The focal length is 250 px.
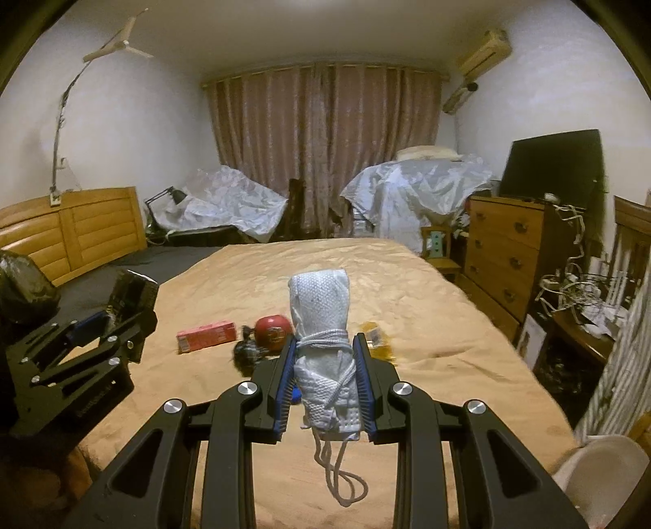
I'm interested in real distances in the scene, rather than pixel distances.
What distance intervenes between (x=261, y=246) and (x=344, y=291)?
1358 mm

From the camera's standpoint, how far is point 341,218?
8.117 feet

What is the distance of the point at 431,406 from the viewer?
0.224ft

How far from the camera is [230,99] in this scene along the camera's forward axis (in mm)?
2123

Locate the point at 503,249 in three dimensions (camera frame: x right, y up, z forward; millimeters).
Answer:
(985, 135, 1127)

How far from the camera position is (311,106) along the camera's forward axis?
214.9 cm

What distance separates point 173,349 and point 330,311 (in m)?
0.467

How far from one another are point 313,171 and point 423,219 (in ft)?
3.926

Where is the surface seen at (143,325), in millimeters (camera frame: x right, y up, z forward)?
(-113, -32, 119)

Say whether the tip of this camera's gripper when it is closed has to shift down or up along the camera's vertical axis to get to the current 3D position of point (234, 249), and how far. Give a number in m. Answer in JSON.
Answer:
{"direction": "up", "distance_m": 0.179}

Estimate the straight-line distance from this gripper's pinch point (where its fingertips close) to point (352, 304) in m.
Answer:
0.512

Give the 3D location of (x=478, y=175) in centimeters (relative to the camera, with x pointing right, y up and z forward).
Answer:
(125.4, 81.3, 167.1)

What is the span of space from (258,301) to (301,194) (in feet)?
6.320

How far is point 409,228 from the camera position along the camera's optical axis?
187.1cm

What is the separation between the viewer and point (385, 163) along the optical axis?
2251 millimetres

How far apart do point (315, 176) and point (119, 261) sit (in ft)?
6.324

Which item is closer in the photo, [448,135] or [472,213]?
[472,213]

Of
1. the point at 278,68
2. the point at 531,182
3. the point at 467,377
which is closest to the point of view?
the point at 467,377

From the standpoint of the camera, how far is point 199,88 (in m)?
2.003

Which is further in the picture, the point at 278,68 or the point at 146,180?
the point at 278,68

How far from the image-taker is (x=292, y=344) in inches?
4.48

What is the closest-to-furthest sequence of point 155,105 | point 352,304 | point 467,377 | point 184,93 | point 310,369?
point 310,369 → point 467,377 → point 352,304 → point 155,105 → point 184,93

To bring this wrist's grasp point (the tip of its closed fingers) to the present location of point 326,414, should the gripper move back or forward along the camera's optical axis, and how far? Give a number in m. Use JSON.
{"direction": "back", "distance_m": 0.034}

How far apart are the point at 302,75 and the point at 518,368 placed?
2.931m

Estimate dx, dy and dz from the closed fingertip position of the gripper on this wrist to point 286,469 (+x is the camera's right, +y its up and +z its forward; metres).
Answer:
(-0.047, -0.186, 0.085)

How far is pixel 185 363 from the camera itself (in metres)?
0.393
